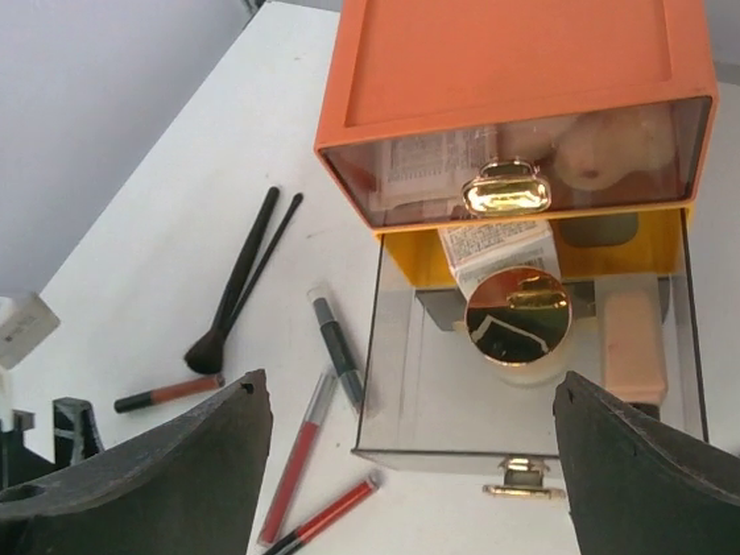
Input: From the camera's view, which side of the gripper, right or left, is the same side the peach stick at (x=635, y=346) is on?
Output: Right
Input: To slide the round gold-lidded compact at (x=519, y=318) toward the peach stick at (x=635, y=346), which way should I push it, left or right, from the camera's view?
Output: Right
